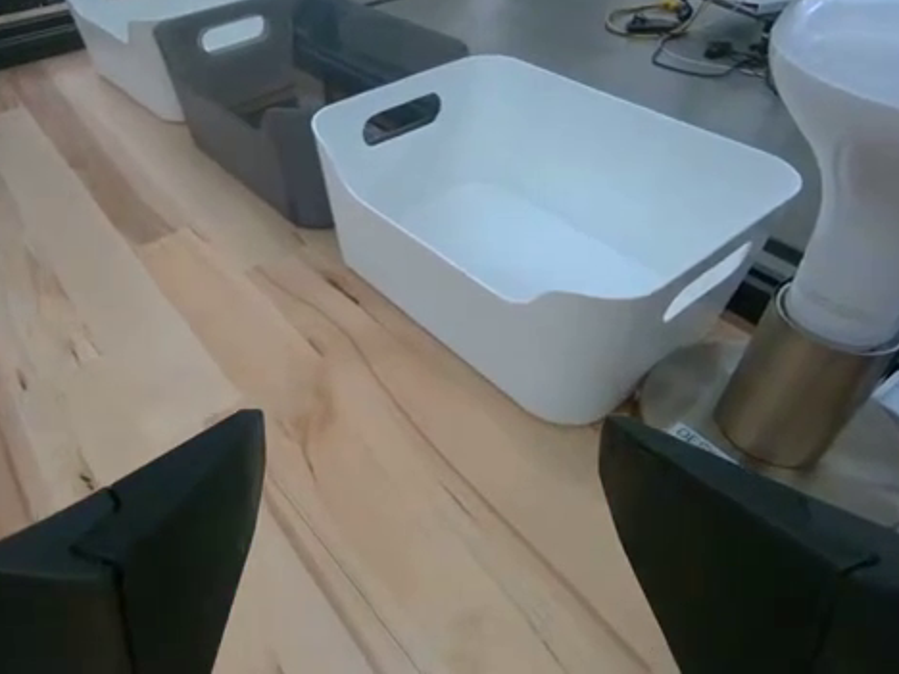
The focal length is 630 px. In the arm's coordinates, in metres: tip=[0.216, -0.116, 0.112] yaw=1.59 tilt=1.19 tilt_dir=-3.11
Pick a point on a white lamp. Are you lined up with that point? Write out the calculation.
White lamp: at (880, 43)
Going straight down, the gripper lands: below the picture
Gap right in the picture ~ 0.107 m
Gap up in the picture ~ 0.083 m
Picture right, in the arm's axes = (cos(yaw), sin(yaw)) = (cos(1.59), sin(1.59)) = (-0.019, 1.000)
Picture up, in the arm's axes = (-sin(yaw), cos(yaw)) = (-1.000, -0.019)
Move = gap right * picture right + gap up * picture up = 0.107 * (-0.019, 1.000) + 0.083 * (-1.000, -0.019) = (-0.085, 0.105) m
New position = tip + move = (0.216, -0.116) + (-0.085, 0.105) = (0.131, -0.011) m
Length of the move = sqrt((-0.085)**2 + 0.105**2) = 0.135 m
Lined up (within 0.02 m)? 0.135 >= 0.02, so no
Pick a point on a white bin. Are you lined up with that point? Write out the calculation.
White bin: at (552, 219)
Going straight down, the gripper lands: below the picture
Gap right in the picture ~ 0.092 m
Gap up in the picture ~ 0.258 m
Picture right, in the arm's axes = (cos(yaw), sin(yaw)) = (cos(1.59), sin(1.59)) = (-0.019, 1.000)
Picture up, in the arm's axes = (-sin(yaw), cos(yaw)) = (-1.000, -0.019)
Move = gap right * picture right + gap up * picture up = 0.092 * (-0.019, 1.000) + 0.258 * (-1.000, -0.019) = (-0.260, 0.087) m
New position = tip + move = (0.216, -0.116) + (-0.260, 0.087) = (-0.044, -0.029) m
Length of the move = sqrt((-0.260)**2 + 0.087**2) = 0.274 m
Lined up (within 0.02 m)? 0.274 >= 0.02, so no
